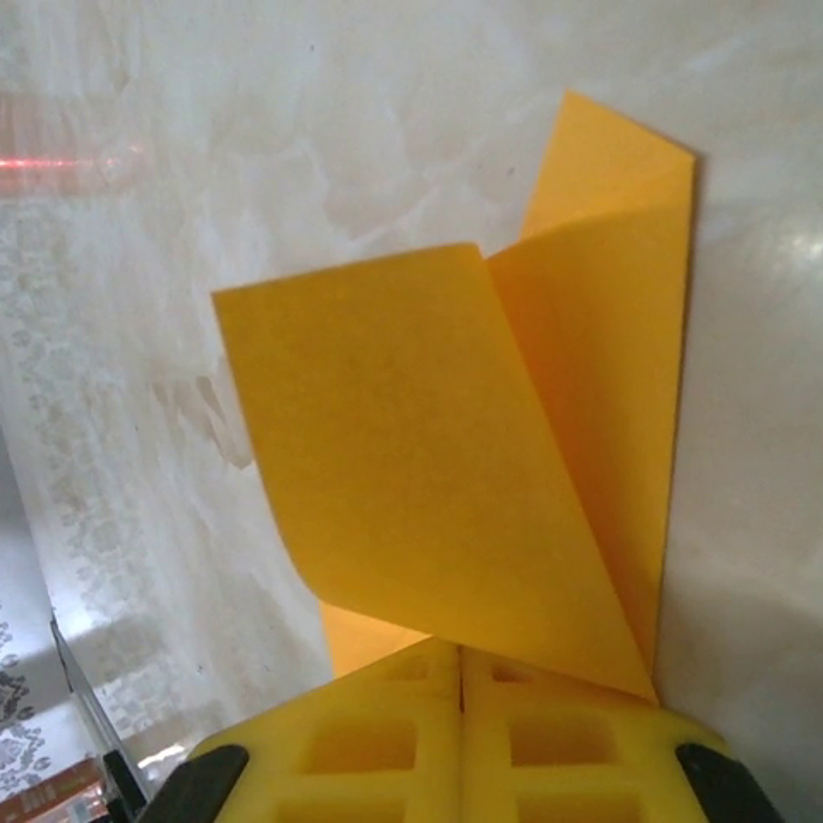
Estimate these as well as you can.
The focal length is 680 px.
Query: Up or down in my own frame, to aim at the paper at (420, 462)?
Result: Up
